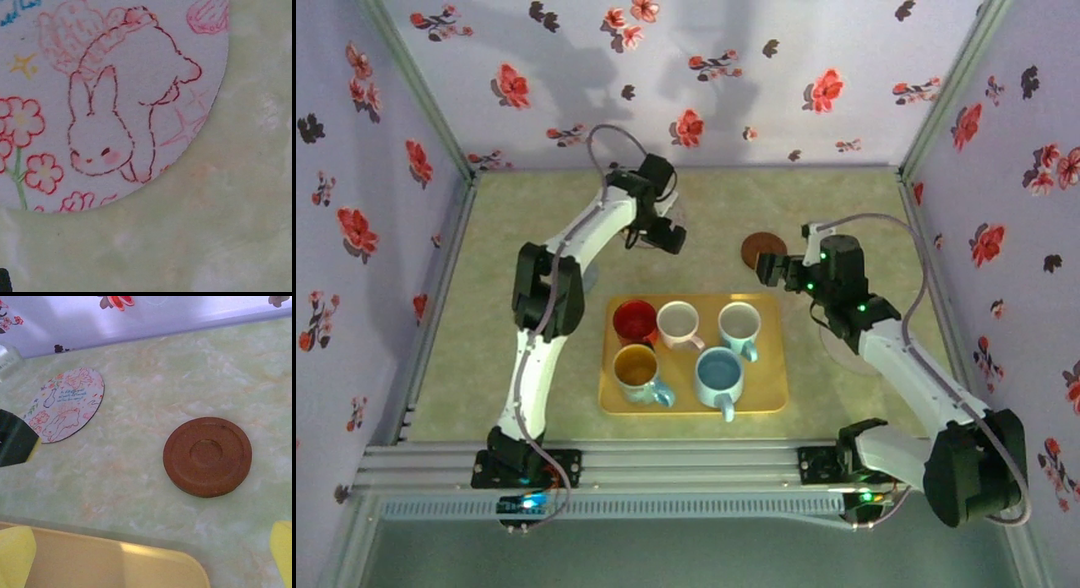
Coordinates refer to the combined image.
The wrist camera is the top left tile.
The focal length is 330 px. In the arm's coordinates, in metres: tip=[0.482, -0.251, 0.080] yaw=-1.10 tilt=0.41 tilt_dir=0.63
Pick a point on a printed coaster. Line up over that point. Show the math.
Printed coaster: at (22, 66)
Going straight down, the gripper lands at: (175, 214)
Offset right in the image ≈ -0.072 m
Offset up in the image ≈ 0.069 m
Image right, in the arm's axes = (cos(yaw), sin(yaw)) = (cos(-1.10), sin(-1.10)) = (0.454, -0.891)
Image up, in the arm's axes = (-sin(yaw), cos(yaw)) = (0.891, 0.454)
Move = offset right × image right + offset up × image up = -0.072 × (0.454, -0.891) + 0.069 × (0.891, 0.454) = (0.029, 0.095) m
Goal = tip + move = (0.482, -0.251) + (0.029, 0.095) = (0.511, -0.156) m
Distance to move = √(0.029² + 0.095²) = 0.099 m
Lined up to begin with (within 0.02 m)? 0.099 ≥ 0.02, so no
